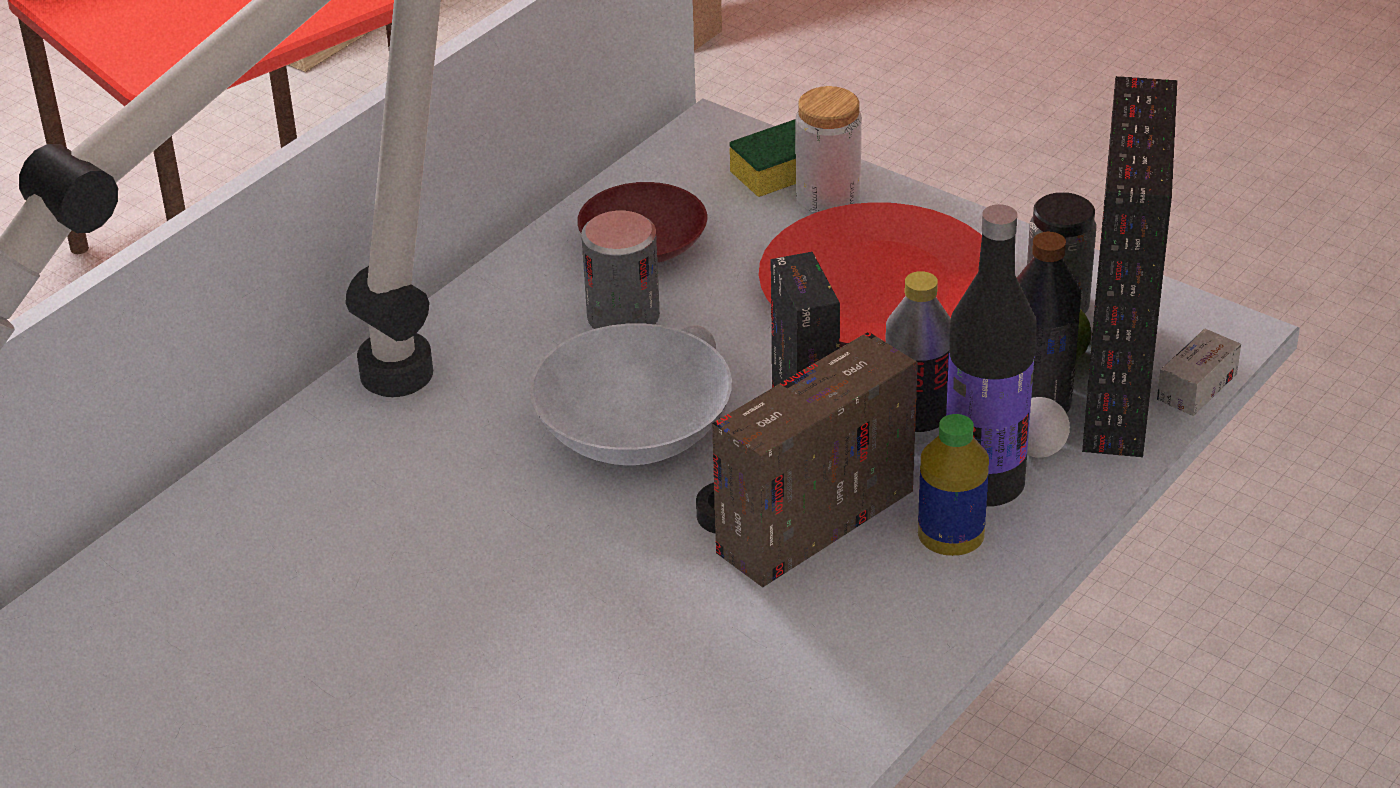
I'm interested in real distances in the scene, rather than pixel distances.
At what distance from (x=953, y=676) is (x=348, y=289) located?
2.330ft

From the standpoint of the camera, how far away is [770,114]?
410.0 cm

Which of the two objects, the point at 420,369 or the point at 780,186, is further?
the point at 780,186

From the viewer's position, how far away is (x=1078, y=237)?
246.2 cm

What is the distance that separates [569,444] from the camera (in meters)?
2.328

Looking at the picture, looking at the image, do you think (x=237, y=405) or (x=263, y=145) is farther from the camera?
(x=263, y=145)

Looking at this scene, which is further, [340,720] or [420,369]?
[420,369]

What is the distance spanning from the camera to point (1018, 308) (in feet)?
7.203

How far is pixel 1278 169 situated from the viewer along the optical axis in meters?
3.937

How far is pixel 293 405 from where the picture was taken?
245.7 centimetres

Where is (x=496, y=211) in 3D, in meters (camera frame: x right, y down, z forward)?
(-0.216, -0.194, 2.664)

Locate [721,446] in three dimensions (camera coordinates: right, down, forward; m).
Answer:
(0.019, 0.046, 2.183)

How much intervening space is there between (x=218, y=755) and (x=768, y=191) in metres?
0.939

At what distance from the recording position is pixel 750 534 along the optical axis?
2212mm

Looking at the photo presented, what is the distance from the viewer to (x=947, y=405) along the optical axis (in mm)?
2283

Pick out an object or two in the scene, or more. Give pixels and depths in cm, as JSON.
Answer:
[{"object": "can", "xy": [620, 269], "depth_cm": 247.0}]

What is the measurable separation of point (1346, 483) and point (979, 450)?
4.241 ft

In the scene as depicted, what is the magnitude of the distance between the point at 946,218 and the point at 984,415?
0.450 m
